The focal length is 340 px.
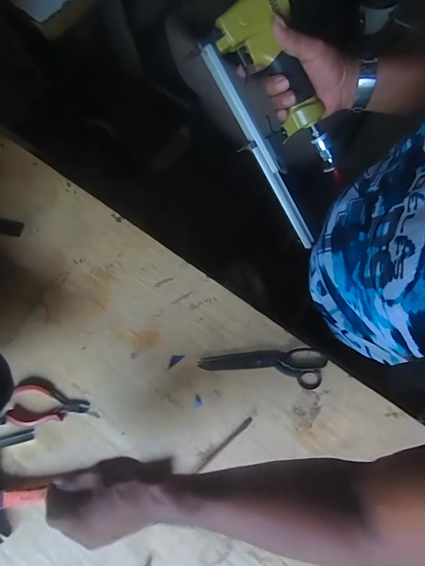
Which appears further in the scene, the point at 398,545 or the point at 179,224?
the point at 179,224

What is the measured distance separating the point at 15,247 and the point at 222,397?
0.438m

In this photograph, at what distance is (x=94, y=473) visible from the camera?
0.381 meters

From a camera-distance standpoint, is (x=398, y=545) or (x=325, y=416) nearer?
(x=398, y=545)

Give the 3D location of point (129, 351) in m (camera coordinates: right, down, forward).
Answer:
(-0.132, 0.106, 0.547)

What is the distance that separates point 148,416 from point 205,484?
17.7 centimetres

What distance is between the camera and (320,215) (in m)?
1.188

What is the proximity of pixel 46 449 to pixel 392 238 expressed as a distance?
0.546 metres

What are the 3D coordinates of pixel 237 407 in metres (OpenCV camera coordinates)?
(0.038, 0.186, 0.525)

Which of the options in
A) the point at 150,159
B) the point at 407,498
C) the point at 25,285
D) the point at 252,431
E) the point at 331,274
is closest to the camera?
the point at 407,498

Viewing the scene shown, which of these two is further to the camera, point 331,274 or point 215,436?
point 215,436

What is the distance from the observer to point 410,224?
0.266 metres

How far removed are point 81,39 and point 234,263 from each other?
90.2cm

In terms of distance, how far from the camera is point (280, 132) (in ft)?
1.439

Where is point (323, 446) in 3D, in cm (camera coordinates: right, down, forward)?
(16.2, 23.7, 51.0)

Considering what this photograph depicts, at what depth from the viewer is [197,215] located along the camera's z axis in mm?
1596

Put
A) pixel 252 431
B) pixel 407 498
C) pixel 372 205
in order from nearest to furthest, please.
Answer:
1. pixel 407 498
2. pixel 372 205
3. pixel 252 431

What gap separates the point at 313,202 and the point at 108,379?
3.025ft

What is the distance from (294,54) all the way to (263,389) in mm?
455

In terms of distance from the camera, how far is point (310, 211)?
1.186m

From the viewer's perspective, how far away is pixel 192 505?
35.5cm

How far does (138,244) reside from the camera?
0.584 metres

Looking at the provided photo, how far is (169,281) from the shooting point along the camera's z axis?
1.858 feet
